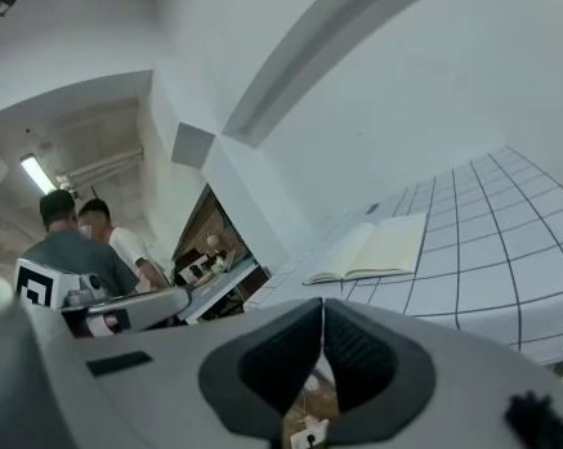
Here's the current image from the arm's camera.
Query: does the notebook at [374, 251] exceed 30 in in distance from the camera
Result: no
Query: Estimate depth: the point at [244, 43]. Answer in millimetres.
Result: about 632 mm
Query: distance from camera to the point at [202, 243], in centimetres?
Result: about 272.4 cm
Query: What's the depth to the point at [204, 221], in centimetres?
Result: about 230.8 cm
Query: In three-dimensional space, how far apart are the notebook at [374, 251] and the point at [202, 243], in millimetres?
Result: about 2683 mm
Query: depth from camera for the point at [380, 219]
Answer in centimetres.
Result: about 55.2 cm
